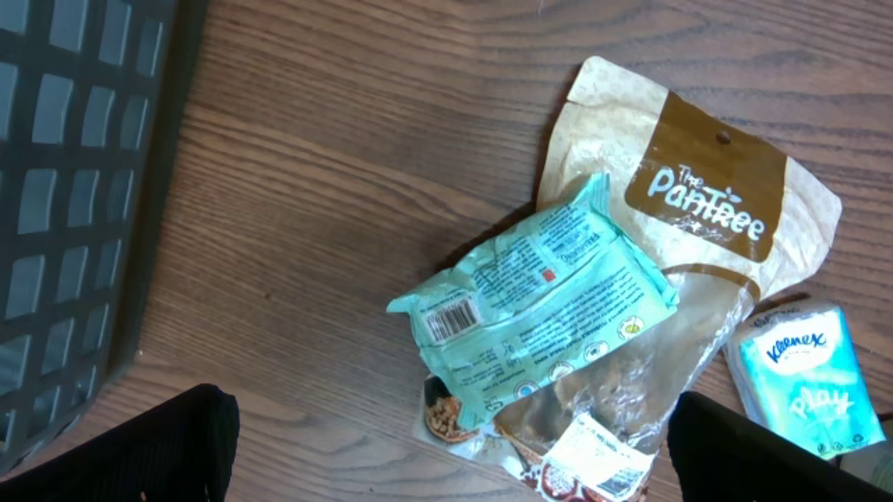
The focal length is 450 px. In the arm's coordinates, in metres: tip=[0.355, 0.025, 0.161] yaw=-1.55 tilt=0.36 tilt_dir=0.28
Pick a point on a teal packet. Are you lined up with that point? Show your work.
Teal packet: at (556, 290)
Spot straight below the gripper: (471, 290)
Gap right in the picture ≈ 0.040 m
Gap up in the picture ≈ 0.003 m
Picture right, in the arm's axes = (cos(yaw), sin(yaw)) = (cos(-1.55), sin(-1.55)) = (0.021, -1.000)
Picture up, in the arm's axes = (-sin(yaw), cos(yaw)) = (1.000, 0.021)
Move = gap right * picture right + gap up * picture up = 0.040 * (0.021, -1.000) + 0.003 * (1.000, 0.021) = (0.004, -0.040) m
Target = tip + move = (0.355, 0.025) + (0.004, -0.040) = (0.359, -0.015) m
Distance to move = sqrt(0.004^2 + (-0.040)^2) = 0.040 m
Lined up (within 0.02 m)? 0.040 >= 0.02, so no
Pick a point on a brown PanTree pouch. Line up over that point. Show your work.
Brown PanTree pouch: at (723, 209)
Spot straight below the gripper: (471, 290)
Gap right in the picture ≈ 0.115 m
Gap up in the picture ≈ 0.042 m
Picture right, in the arm's axes = (cos(yaw), sin(yaw)) = (cos(-1.55), sin(-1.55)) = (0.021, -1.000)
Picture up, in the arm's axes = (-sin(yaw), cos(yaw)) = (1.000, 0.021)
Move = gap right * picture right + gap up * picture up = 0.115 * (0.021, -1.000) + 0.042 * (1.000, 0.021) = (0.044, -0.114) m
Target = tip + move = (0.355, 0.025) + (0.044, -0.114) = (0.399, -0.089) m
Distance to move = sqrt(0.044^2 + (-0.114)^2) = 0.122 m
Already lined up (within 0.02 m)? 0.122 >= 0.02, so no
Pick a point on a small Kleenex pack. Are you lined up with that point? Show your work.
Small Kleenex pack: at (789, 349)
Spot straight below the gripper: (471, 290)
Gap right in the picture ≈ 0.156 m
Gap up in the picture ≈ -0.026 m
Picture right, in the arm's axes = (cos(yaw), sin(yaw)) = (cos(-1.55), sin(-1.55)) = (0.021, -1.000)
Picture up, in the arm's axes = (-sin(yaw), cos(yaw)) = (1.000, 0.021)
Move = gap right * picture right + gap up * picture up = 0.156 * (0.021, -1.000) + (-0.026) * (1.000, 0.021) = (-0.023, -0.157) m
Target = tip + move = (0.355, 0.025) + (-0.023, -0.157) = (0.332, -0.132) m
Distance to move = sqrt((-0.023)^2 + (-0.157)^2) = 0.159 m
Lined up (within 0.02 m)? 0.159 >= 0.02, so no
